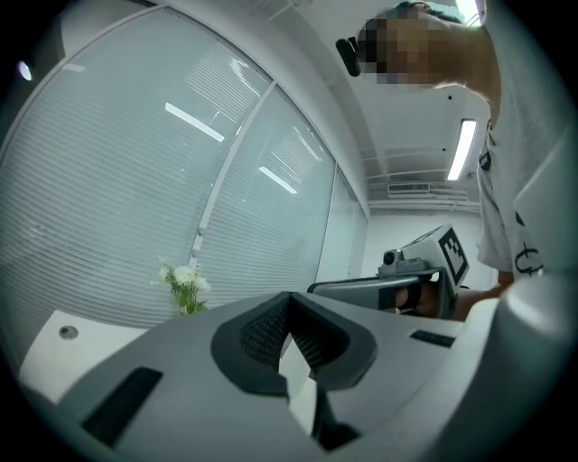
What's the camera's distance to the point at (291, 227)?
98 cm.

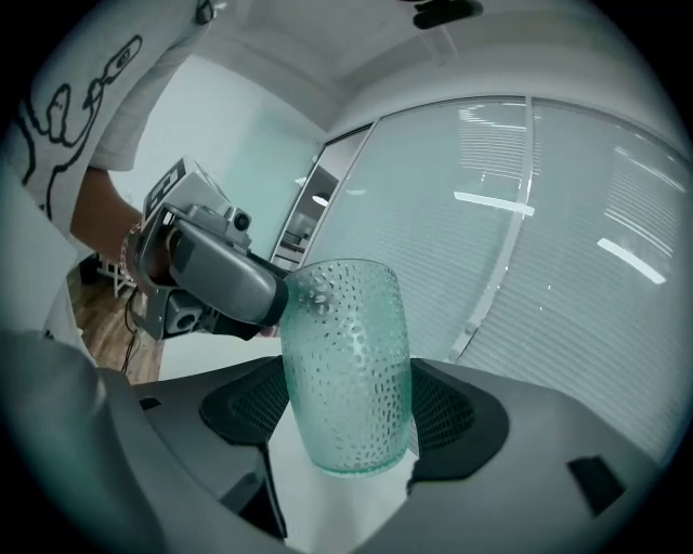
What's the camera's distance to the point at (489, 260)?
43 cm.

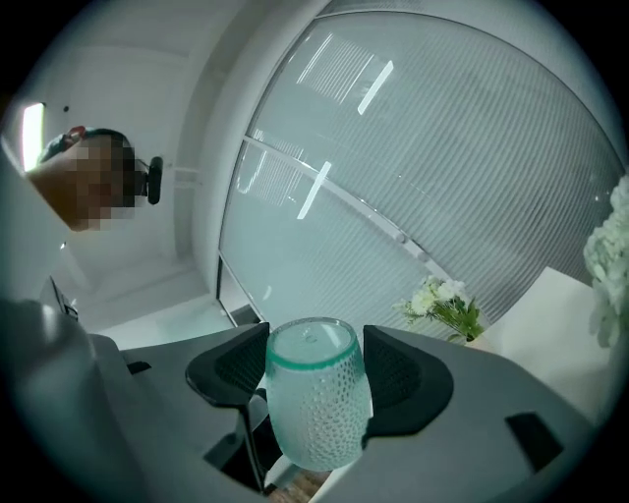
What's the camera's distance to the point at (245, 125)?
81 cm.

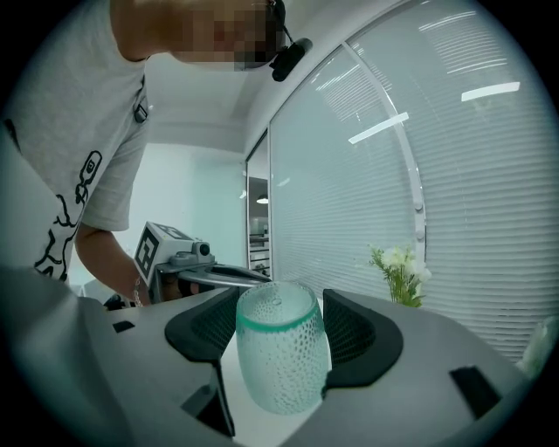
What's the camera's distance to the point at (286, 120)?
100 cm.

